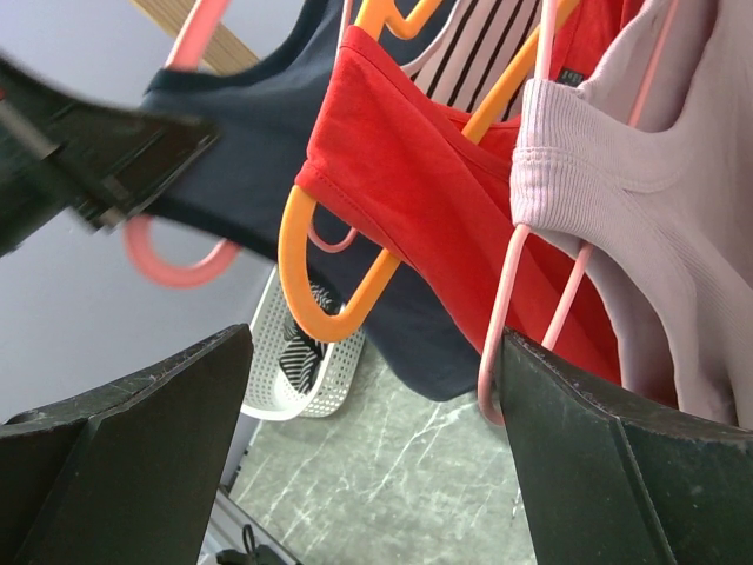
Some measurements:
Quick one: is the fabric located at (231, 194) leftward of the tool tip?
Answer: yes
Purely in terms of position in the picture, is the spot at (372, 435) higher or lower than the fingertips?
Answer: lower
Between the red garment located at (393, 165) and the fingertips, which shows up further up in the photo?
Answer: the red garment located at (393, 165)
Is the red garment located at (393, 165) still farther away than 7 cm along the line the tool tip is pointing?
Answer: yes
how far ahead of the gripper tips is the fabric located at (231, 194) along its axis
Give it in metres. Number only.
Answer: 0.158
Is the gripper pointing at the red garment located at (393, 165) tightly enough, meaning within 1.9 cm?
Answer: yes
